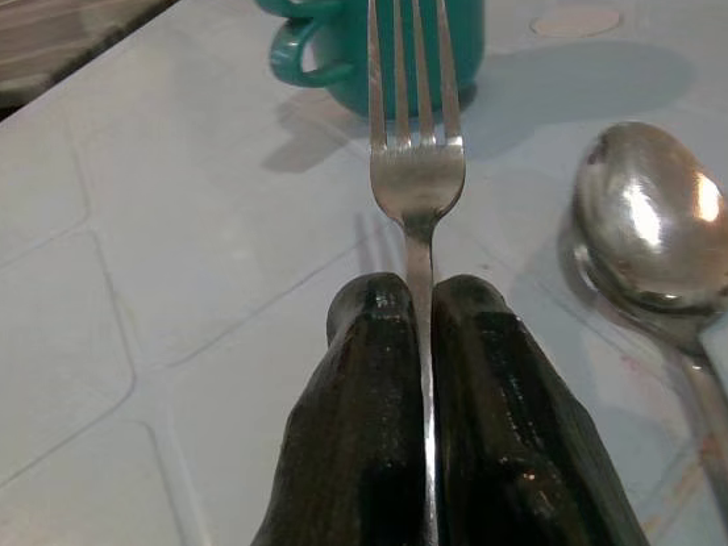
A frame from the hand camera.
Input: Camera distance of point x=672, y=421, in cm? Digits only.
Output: 11.0
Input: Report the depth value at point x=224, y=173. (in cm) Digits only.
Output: 23.0
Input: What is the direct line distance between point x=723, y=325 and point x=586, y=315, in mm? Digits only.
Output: 30
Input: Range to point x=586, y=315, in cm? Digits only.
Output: 13.5
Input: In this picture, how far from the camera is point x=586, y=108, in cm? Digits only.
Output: 21.6
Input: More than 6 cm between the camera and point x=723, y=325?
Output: yes
